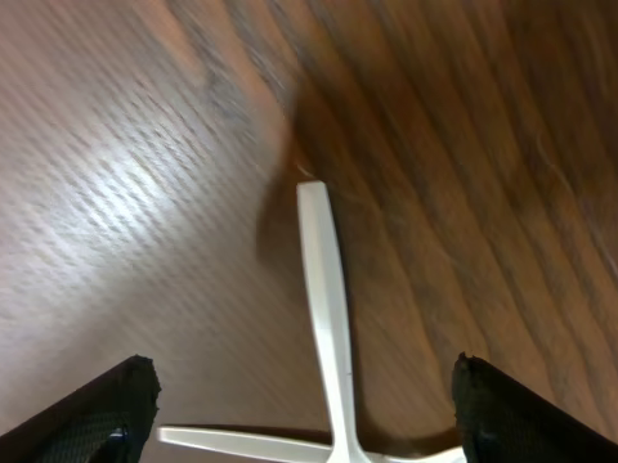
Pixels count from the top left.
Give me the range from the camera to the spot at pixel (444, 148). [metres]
Roughly 0.126 metres
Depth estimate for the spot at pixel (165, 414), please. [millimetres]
Roughly 166 millimetres
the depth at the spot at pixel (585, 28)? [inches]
Roughly 4.5 inches
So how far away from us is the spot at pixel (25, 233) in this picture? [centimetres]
Roughly 13.5 centimetres
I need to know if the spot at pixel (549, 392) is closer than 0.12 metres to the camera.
No
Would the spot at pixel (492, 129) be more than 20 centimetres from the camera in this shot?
No
